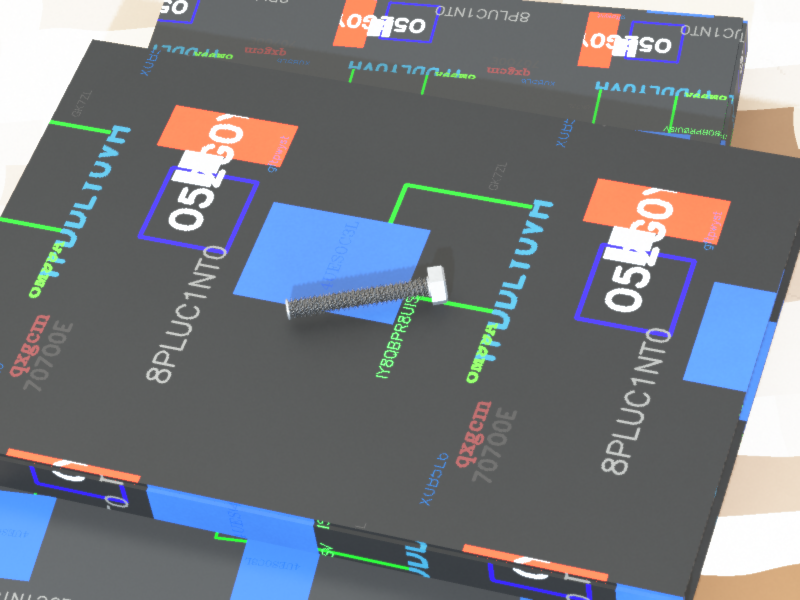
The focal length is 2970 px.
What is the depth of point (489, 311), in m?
0.660
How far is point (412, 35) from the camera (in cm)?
73.3
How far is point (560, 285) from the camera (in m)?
0.663
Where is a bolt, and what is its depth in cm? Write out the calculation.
Location: (373, 295)
Endpoints: (287, 310), (445, 283)
Span in pixels = √((445 - 287)² + (310 - 283)²) = 160 px
Actual span ≈ 3.6 cm
Depth = focal length × actual span / span in pixels = 2970 × 3.6 / 160 = 66.8 cm
